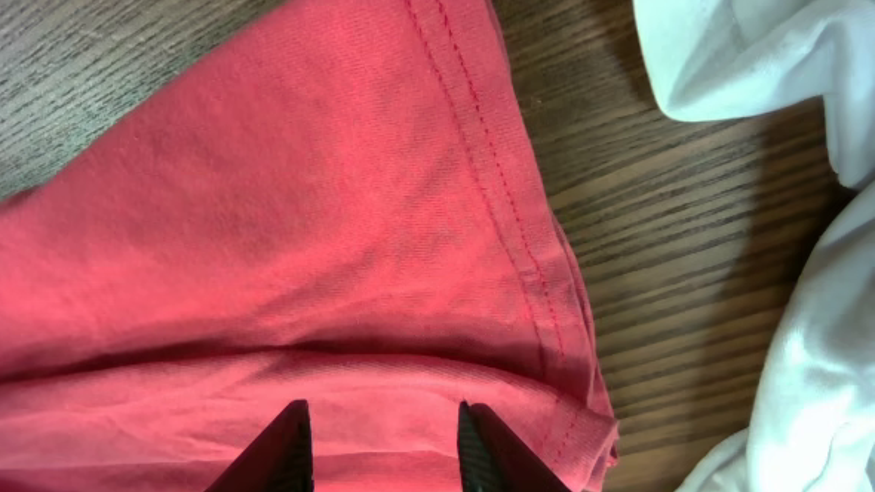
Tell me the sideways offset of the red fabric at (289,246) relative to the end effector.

Left by 3.3 centimeters.

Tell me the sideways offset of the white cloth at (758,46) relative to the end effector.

Right by 7.9 centimeters.

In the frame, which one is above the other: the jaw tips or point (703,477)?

The jaw tips.

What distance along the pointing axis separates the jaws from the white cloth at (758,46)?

4.2 centimeters.

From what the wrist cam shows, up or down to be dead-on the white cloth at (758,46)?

Up.

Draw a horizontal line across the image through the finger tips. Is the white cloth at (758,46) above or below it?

Above.

